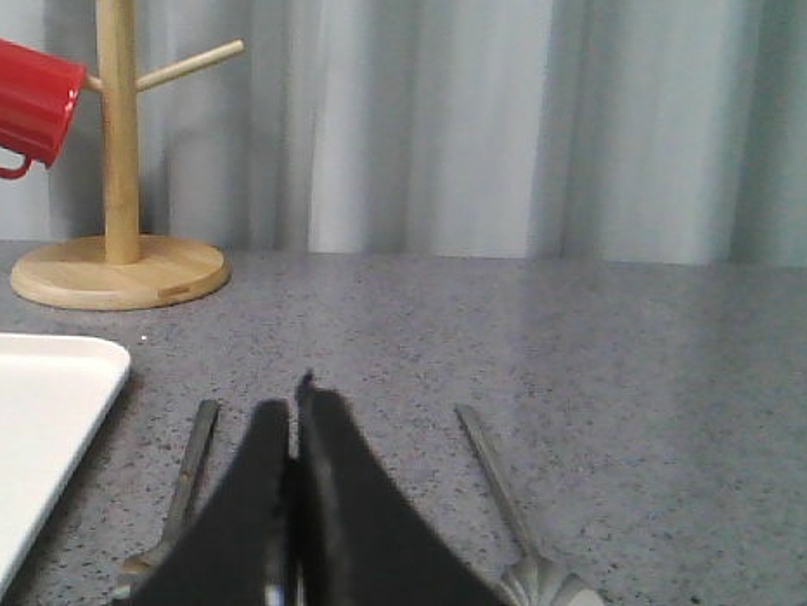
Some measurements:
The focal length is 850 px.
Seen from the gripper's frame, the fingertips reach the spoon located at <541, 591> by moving 8.2 cm right, 14.4 cm down and 12.9 cm forward.
